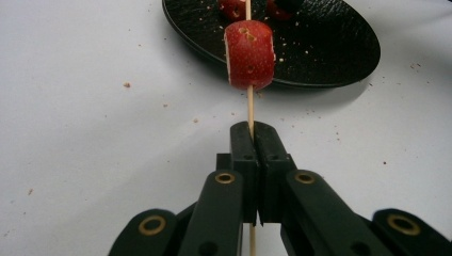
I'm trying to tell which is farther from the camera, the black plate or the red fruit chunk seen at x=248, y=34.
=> the black plate
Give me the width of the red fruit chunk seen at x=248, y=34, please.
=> 0.018 meters
